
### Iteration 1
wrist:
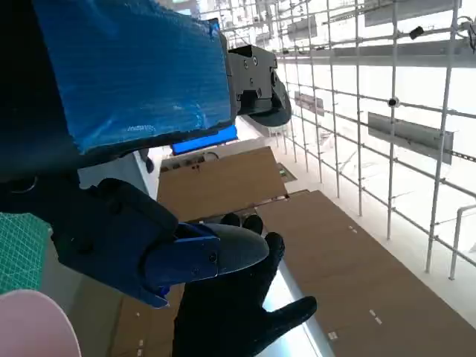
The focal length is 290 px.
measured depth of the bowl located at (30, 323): 0.31 m
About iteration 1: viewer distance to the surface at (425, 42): 2.30 m

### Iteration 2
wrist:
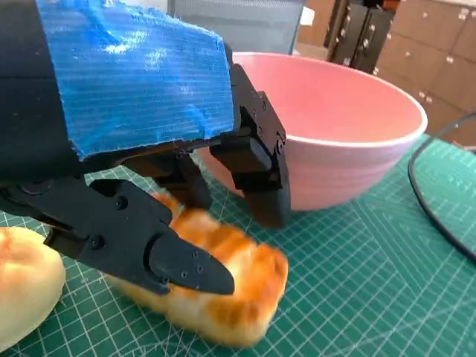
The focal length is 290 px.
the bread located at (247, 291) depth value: 0.14 m
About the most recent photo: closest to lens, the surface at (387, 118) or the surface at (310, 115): the surface at (387, 118)
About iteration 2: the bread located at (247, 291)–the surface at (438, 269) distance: 0.17 m

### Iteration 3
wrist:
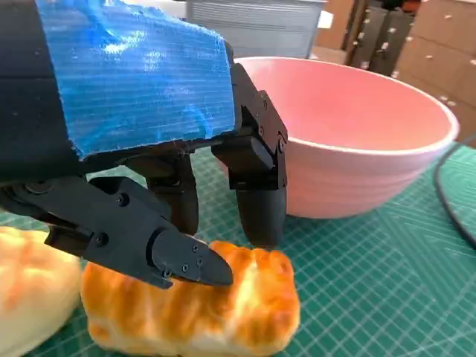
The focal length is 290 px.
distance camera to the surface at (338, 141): 0.30 m
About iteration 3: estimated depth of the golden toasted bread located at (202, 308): 0.13 m
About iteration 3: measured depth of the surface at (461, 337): 0.17 m

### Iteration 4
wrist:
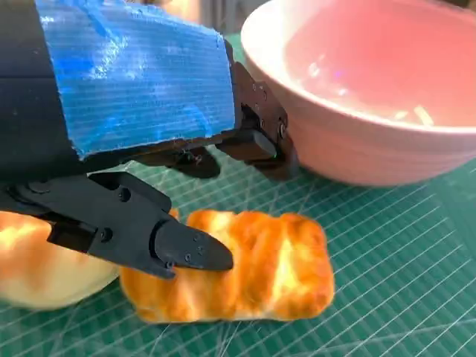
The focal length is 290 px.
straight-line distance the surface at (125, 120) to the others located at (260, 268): 0.10 m
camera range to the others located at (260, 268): 0.14 m
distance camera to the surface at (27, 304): 0.15 m
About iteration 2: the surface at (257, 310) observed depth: 0.14 m

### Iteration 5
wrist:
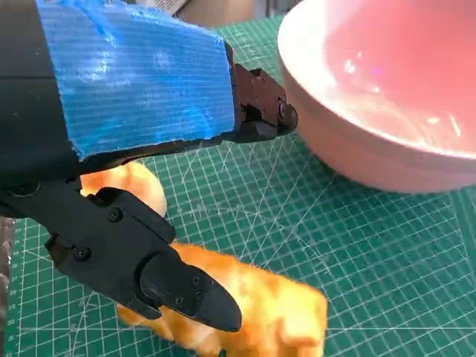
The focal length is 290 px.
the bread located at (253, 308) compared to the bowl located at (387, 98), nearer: the bread
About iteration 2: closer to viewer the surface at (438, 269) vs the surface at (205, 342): the surface at (205, 342)

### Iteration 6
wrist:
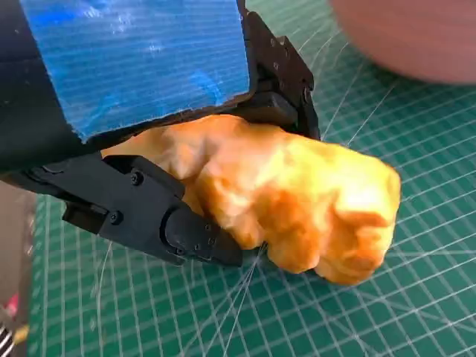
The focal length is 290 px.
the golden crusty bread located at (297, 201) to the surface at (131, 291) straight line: 0.10 m
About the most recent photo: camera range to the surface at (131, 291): 0.15 m
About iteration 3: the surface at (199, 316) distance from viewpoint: 0.13 m
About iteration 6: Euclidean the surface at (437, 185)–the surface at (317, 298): 0.09 m
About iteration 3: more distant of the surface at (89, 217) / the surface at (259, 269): the surface at (259, 269)
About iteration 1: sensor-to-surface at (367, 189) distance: 3.45 m
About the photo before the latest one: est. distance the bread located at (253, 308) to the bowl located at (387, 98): 0.25 m
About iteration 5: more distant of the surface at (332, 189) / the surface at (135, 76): the surface at (332, 189)
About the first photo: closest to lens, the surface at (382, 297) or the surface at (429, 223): the surface at (382, 297)
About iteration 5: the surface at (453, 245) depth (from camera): 0.21 m
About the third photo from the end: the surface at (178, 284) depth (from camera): 0.13 m
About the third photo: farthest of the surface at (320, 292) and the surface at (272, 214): the surface at (320, 292)
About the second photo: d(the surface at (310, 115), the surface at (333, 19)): 3.30 m
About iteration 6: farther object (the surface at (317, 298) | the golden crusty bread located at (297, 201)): the surface at (317, 298)
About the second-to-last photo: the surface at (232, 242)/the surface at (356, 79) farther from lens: the surface at (356, 79)
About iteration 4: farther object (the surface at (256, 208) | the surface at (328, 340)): the surface at (256, 208)
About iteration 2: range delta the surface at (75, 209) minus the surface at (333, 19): -2.96 m
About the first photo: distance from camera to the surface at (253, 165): 3.50 m
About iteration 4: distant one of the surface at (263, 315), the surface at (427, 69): the surface at (427, 69)
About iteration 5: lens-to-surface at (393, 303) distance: 0.19 m
